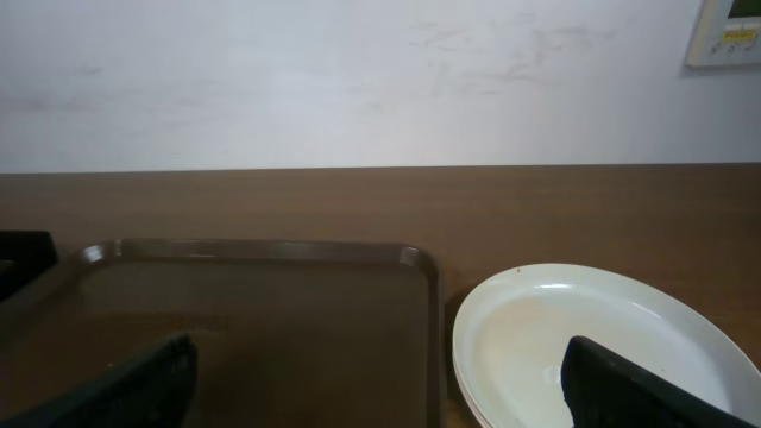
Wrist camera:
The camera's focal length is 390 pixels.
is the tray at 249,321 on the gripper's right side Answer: no
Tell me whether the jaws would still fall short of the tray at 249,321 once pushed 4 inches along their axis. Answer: yes
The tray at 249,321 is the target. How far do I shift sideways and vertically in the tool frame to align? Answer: 4.5 inches to the left, 6.2 inches down
